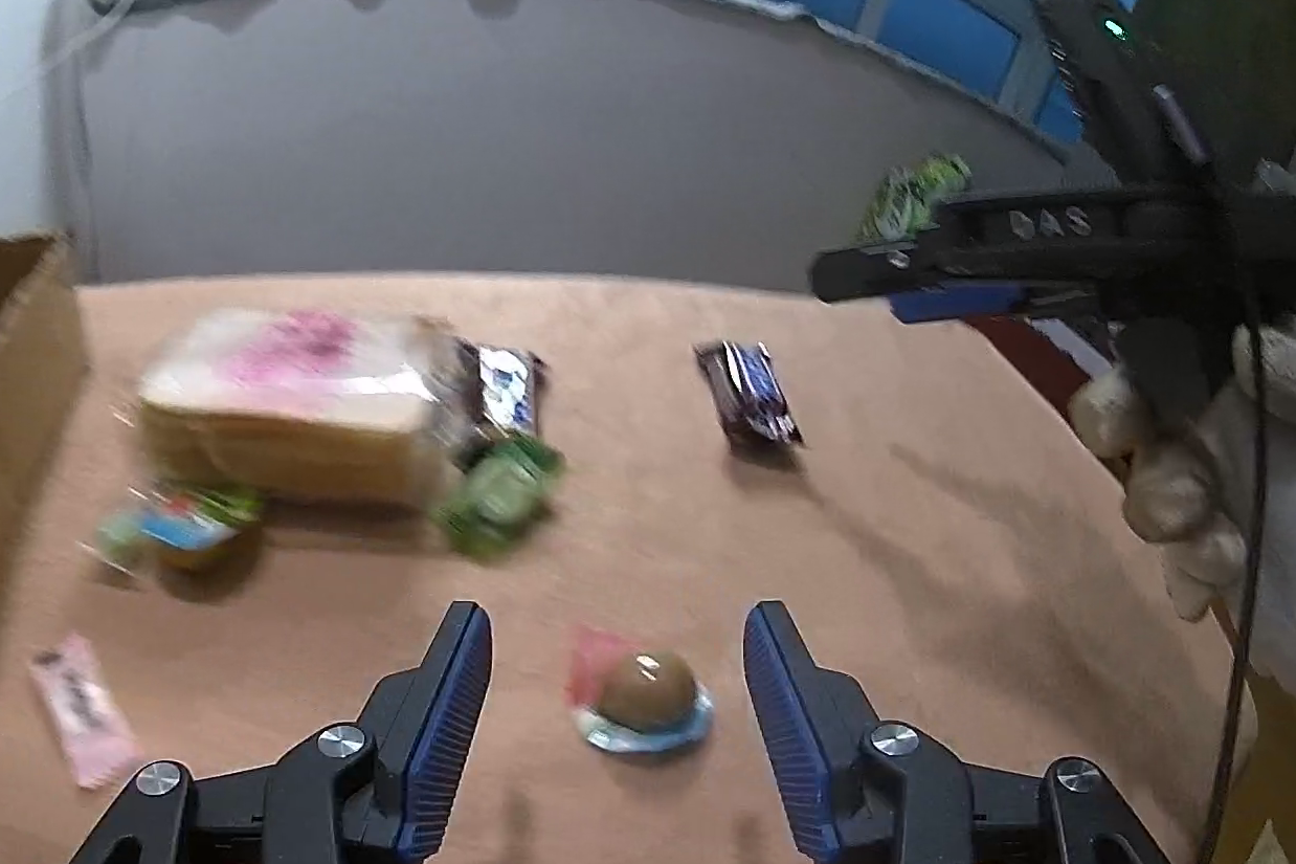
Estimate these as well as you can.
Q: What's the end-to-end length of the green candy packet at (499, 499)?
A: I'd guess 4.8 cm.
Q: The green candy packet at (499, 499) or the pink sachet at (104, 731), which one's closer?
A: That would be the pink sachet.
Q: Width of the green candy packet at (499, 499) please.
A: Close to 2.8 cm.
